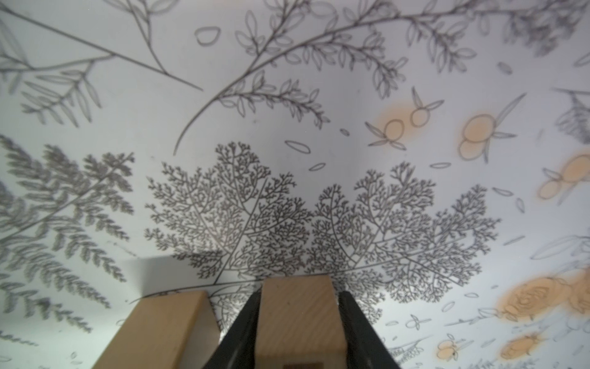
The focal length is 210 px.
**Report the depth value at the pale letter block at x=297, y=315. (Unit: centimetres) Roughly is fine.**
8cm

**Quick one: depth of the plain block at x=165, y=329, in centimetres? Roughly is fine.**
8cm

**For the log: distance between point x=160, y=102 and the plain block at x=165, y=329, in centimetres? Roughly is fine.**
7cm

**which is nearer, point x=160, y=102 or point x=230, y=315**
point x=160, y=102

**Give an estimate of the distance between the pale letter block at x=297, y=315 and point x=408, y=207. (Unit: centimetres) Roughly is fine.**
6cm

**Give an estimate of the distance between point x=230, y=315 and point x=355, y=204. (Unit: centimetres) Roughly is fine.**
8cm

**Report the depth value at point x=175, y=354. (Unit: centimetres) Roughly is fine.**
7cm

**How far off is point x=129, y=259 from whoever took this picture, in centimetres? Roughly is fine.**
8cm

